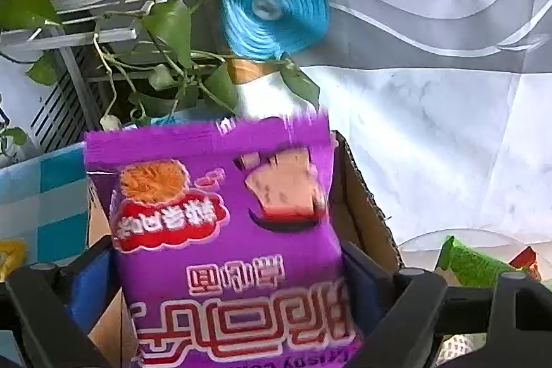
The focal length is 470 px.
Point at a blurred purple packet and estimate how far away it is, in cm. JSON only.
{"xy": [223, 234], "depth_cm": 11.7}
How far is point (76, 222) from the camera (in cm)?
42.7
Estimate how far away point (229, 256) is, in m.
0.113
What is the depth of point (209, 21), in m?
0.444
